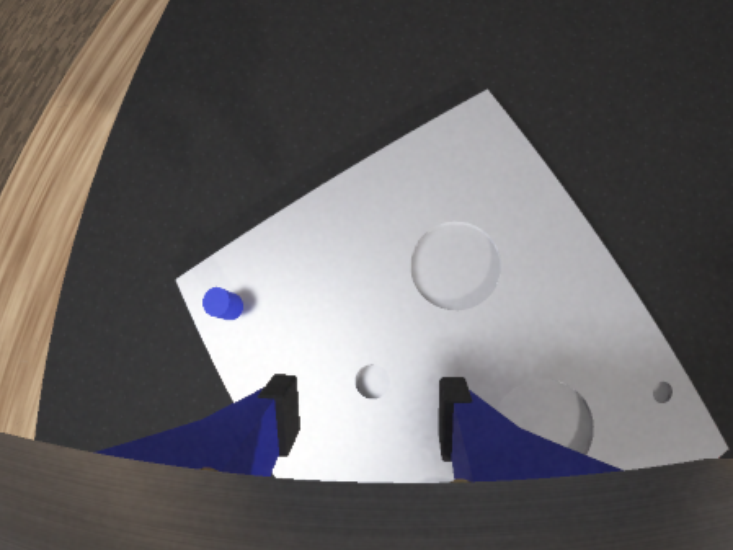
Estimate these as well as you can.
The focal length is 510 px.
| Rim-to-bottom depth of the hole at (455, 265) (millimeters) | 4 mm |
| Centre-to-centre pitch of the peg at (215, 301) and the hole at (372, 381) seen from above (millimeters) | 71 mm |
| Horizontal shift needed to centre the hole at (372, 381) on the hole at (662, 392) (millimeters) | 122 mm |
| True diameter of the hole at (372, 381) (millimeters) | 14 mm |
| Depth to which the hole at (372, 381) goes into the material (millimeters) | 7 mm |
